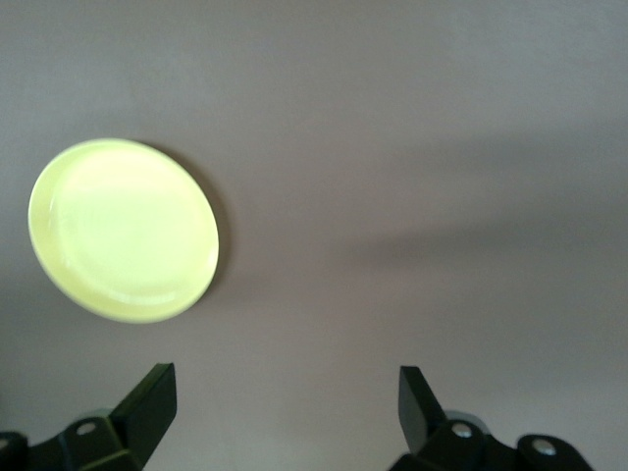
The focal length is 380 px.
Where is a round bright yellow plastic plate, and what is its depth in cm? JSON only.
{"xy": [123, 230], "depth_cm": 37.9}
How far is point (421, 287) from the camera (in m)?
0.403
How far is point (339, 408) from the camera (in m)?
0.457
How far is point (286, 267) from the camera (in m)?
0.397
